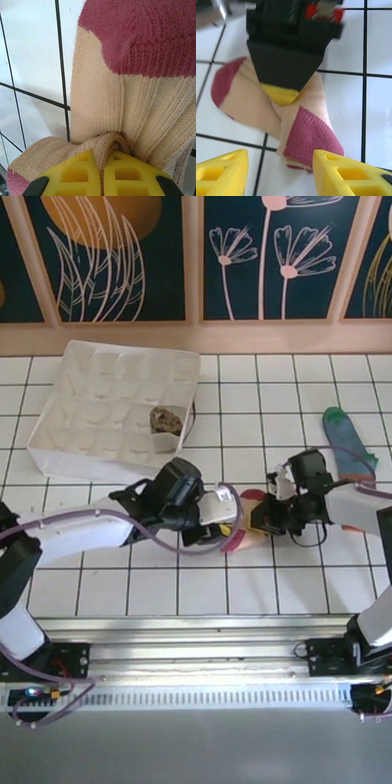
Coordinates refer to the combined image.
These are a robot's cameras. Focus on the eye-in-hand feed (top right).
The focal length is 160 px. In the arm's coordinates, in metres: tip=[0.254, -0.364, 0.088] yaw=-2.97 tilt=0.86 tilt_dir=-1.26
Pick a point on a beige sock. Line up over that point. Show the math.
Beige sock: pixel (249, 102)
Going straight down, the gripper lands at: (287, 159)
Error right in the picture ≈ -0.048 m
Error up in the picture ≈ 0.065 m
Picture right, in the arm's axes = (cos(yaw), sin(yaw)) = (cos(-2.97), sin(-2.97)) = (-0.985, -0.171)
Picture up, in the arm's axes = (-sin(yaw), cos(yaw)) = (0.171, -0.985)
Move = error right · picture right + error up · picture up = -0.048 · (-0.985, -0.171) + 0.065 · (0.171, -0.985) = (0.058, -0.056) m
Target = tip + move = (0.254, -0.364) + (0.058, -0.056) = (0.312, -0.420) m
Distance to move = √(0.058² + (-0.056)²) = 0.081 m
Lined up to begin with (within 0.02 m)? 0.081 ≥ 0.02, so no
